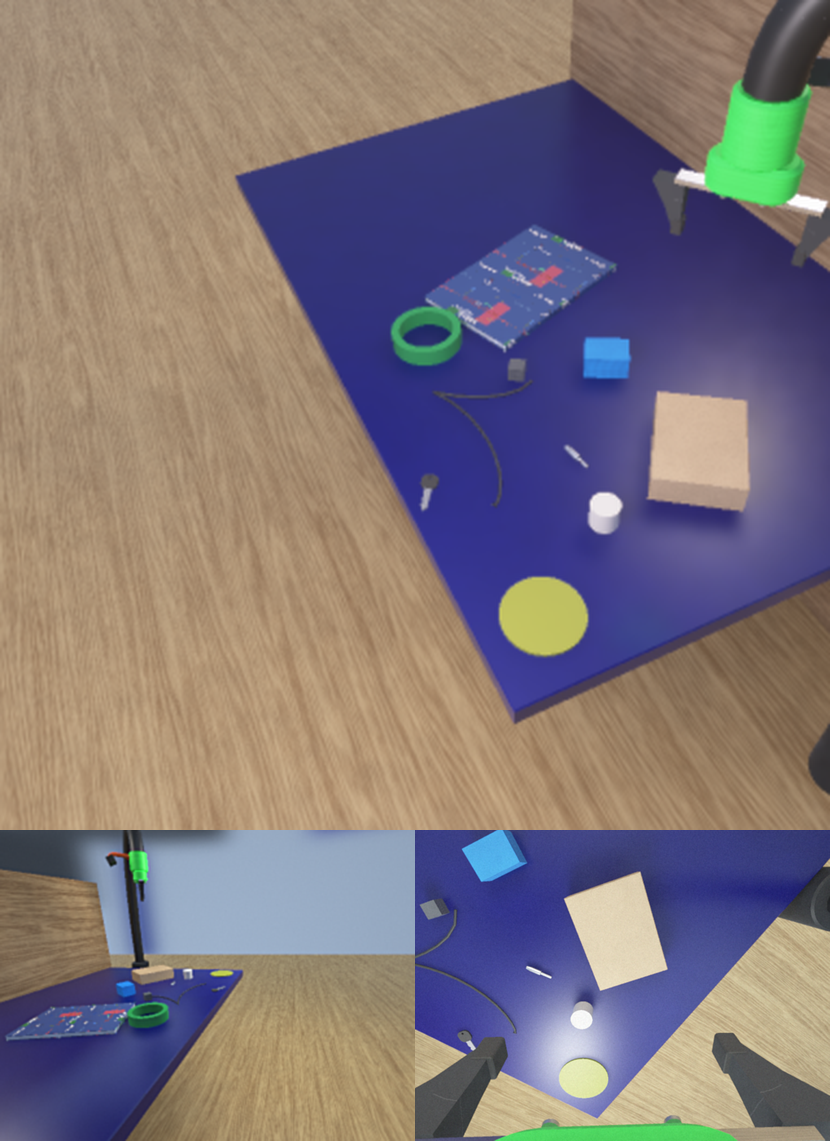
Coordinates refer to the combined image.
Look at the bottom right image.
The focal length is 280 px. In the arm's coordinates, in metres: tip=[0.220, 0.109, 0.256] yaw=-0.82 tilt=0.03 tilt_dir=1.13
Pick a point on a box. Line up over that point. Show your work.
Box: at (617, 931)
Going straight down, the gripper lands at: (612, 934)
Offset right in the image ≈ 0.007 m
Offset up in the image ≈ 0.004 m
Image right, in the arm's axes = (cos(yaw), sin(yaw)) = (cos(-0.82), sin(-0.82)) = (0.682, -0.731)
Image up, in the arm's axes = (-sin(yaw), cos(yaw)) = (0.731, 0.682)
Move = offset right × image right + offset up × image up = 0.007 × (0.682, -0.731) + 0.004 × (0.731, 0.682) = (0.008, -0.002) m
New position = tip + move = (0.220, 0.109) + (0.008, -0.002) = (0.228, 0.107) m
Distance to move = √(0.008² + (-0.002)²) = 0.008 m
Already lined up (within 0.02 m)? 0.008 < 0.02, so yes
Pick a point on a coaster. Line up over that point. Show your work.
Coaster: at (583, 1078)
Going straight down, the gripper lands at: (612, 934)
Offset right in the image ≈ -0.054 m
Offset up in the image ≈ -0.275 m
Image right, in the arm's axes = (cos(yaw), sin(yaw)) = (cos(-0.82), sin(-0.82)) = (0.682, -0.731)
Image up, in the arm's axes = (-sin(yaw), cos(yaw)) = (0.731, 0.682)
Move = offset right × image right + offset up × image up = -0.054 × (0.682, -0.731) + (-0.275) × (0.731, 0.682) = (-0.238, -0.148) m
New position = tip + move = (0.220, 0.109) + (-0.238, -0.148) = (-0.018, -0.039) m
Distance to move = √((-0.238)² + (-0.148)²) = 0.280 m
Already lined up (within 0.02 m)? 0.280 ≥ 0.02, so no
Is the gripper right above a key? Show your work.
Key: at (466, 1038)
Going straight down, the gripper lands at: (612, 934)
Offset right in the image ≈ -0.250 m
Offset up in the image ≈ -0.188 m
Image right, in the arm's axes = (cos(yaw), sin(yaw)) = (cos(-0.82), sin(-0.82)) = (0.682, -0.731)
Image up, in the arm's axes = (-sin(yaw), cos(yaw)) = (0.731, 0.682)
Move = offset right × image right + offset up × image up = -0.250 × (0.682, -0.731) + (-0.188) × (0.731, 0.682) = (-0.308, 0.055) m
New position = tip + move = (0.220, 0.109) + (-0.308, 0.055) = (-0.088, 0.164) m
Distance to move = √((-0.308)² + 0.055²) = 0.313 m
Lined up (within 0.02 m)? 0.313 ≥ 0.02, so no
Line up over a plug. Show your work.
Plug: at (537, 971)
Going straight down, the gripper lands at: (612, 934)
Offset right in the image ≈ -0.117 m
Offset up in the image ≈ -0.065 m
Image right, in the arm's axes = (cos(yaw), sin(yaw)) = (cos(-0.82), sin(-0.82)) = (0.682, -0.731)
Image up, in the arm's axes = (-sin(yaw), cos(yaw)) = (0.731, 0.682)
Move = offset right × image right + offset up × image up = -0.117 × (0.682, -0.731) + (-0.065) × (0.731, 0.682) = (-0.127, 0.041) m
New position = tip + move = (0.220, 0.109) + (-0.127, 0.041) = (0.093, 0.150) m
Distance to move = √((-0.127)² + 0.041²) = 0.133 m
Already lined up (within 0.02 m)? 0.133 ≥ 0.02, so no
